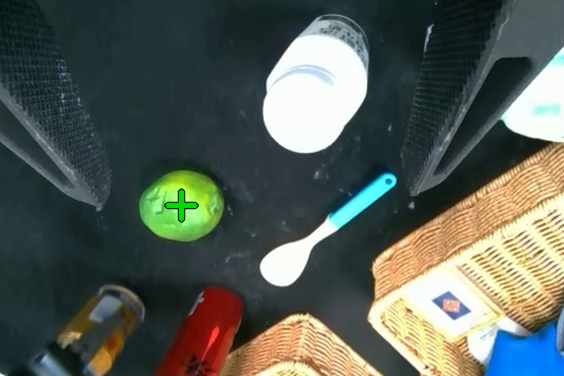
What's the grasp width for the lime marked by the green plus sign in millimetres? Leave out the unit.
76

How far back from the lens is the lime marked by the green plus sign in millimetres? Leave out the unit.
350

